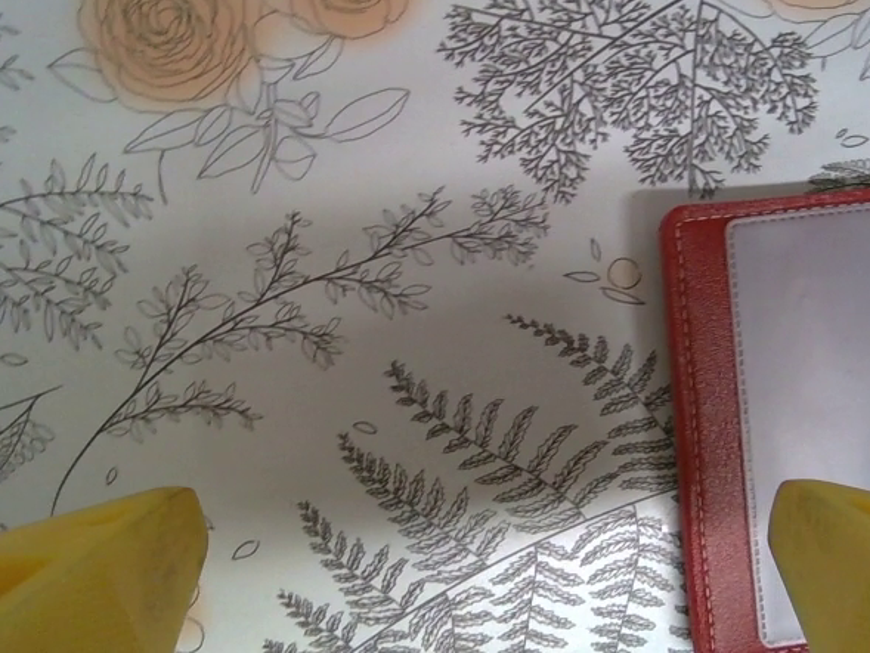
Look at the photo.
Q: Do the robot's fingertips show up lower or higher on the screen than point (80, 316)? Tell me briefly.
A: The robot's fingertips are lower in the frame.
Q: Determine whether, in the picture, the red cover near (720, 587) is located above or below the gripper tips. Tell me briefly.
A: The red cover near (720, 587) appears below the gripper tips in the picture.
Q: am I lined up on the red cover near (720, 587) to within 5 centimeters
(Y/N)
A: N.
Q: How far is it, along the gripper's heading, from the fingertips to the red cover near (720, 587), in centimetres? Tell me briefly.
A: Approximately 1.7 centimeters.
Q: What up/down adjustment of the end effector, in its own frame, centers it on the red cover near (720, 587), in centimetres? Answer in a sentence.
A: Shift 4.1 centimeters down.
